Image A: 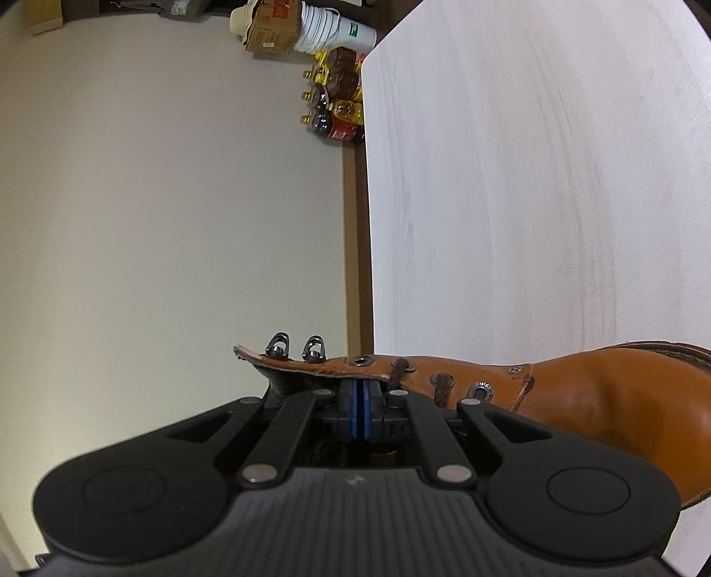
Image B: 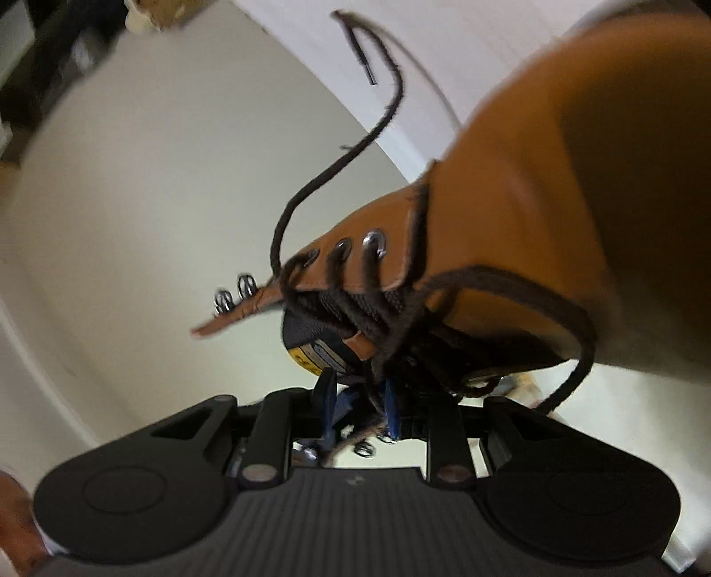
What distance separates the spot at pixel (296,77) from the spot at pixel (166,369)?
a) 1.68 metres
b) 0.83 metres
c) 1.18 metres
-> a) 1.68 metres
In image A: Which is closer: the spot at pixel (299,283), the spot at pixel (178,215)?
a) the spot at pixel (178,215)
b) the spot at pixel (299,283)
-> a) the spot at pixel (178,215)
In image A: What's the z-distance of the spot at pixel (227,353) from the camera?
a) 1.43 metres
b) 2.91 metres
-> a) 1.43 metres
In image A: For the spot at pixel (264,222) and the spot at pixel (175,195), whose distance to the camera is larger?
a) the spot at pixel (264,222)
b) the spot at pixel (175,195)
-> a) the spot at pixel (264,222)
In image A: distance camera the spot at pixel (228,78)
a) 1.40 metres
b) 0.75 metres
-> a) 1.40 metres
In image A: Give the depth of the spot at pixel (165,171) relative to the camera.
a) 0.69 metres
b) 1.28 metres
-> b) 1.28 metres
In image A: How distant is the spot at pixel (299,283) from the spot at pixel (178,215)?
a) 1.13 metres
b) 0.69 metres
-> b) 0.69 metres
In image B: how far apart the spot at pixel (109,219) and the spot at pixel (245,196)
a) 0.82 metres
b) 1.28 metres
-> a) 0.82 metres
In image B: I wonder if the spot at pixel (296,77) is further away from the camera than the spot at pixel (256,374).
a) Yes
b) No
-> b) No
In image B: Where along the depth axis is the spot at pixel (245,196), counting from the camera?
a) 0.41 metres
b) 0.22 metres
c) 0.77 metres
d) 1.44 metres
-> d) 1.44 metres
